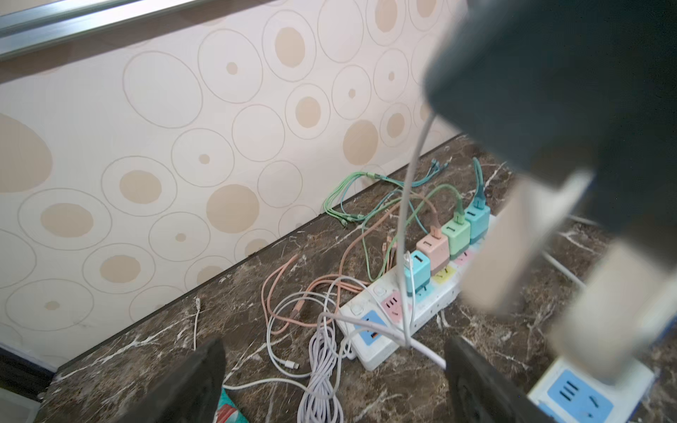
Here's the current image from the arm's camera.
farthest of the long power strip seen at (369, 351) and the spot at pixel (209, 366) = The long power strip seen at (369, 351).
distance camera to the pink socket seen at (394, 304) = 32.2 cm.
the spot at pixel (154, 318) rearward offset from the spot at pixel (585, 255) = 12.3 cm.
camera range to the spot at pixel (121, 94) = 35.5 cm.
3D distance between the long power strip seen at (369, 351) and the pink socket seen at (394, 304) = 6.7 cm.
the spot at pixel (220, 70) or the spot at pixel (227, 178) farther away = The spot at pixel (227, 178).
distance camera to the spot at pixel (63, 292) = 41.6 cm.
